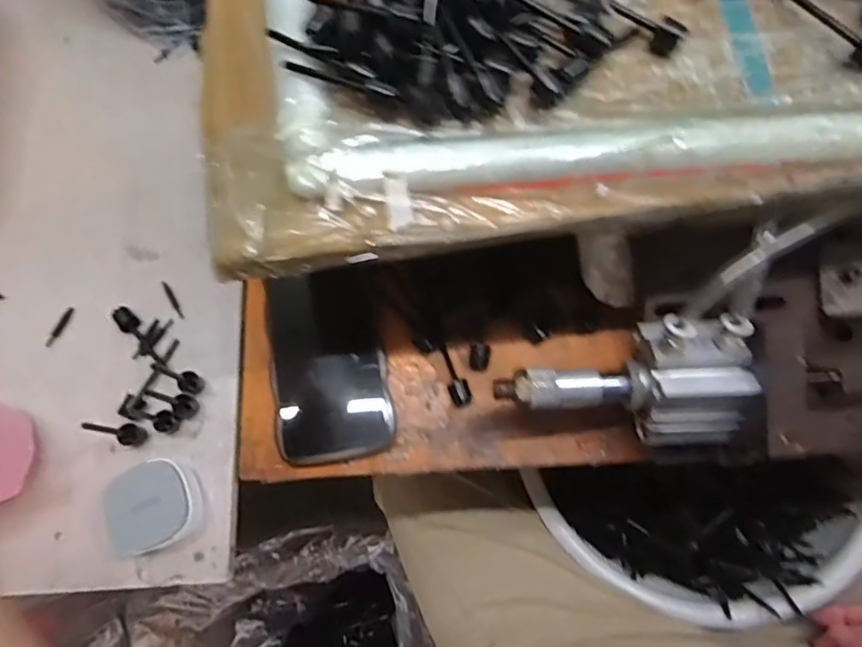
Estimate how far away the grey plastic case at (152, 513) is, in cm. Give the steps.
Edge pixels: (105, 521), (200, 489)
True size: about 6.5 cm
Size in pixels = sqrt((200 - 105)^2 + (521 - 489)^2) = 100 px
Focal length: about 580 px
Distance = focal length * true size / size in pixels = 580 * 6.5 / 100 = 37.7 cm
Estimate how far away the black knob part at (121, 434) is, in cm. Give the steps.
Edge pixels: (82, 427), (148, 433)
True size: about 4.4 cm
Size in pixels = sqrt((148 - 82)^2 + (433 - 427)^2) = 66 px
Distance = focal length * true size / size in pixels = 580 * 4.4 / 66 = 38.7 cm
